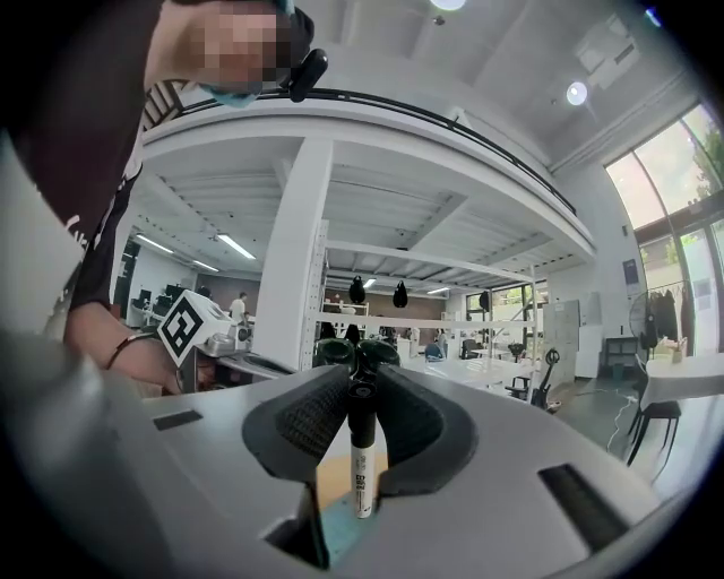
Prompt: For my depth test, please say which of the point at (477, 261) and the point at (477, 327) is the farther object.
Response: The point at (477, 261).

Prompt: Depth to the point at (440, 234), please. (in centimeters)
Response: 279.1 cm.

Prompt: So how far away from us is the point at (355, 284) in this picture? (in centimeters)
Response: 160.2 cm.

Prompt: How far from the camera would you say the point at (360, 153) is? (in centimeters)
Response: 115.5 cm.

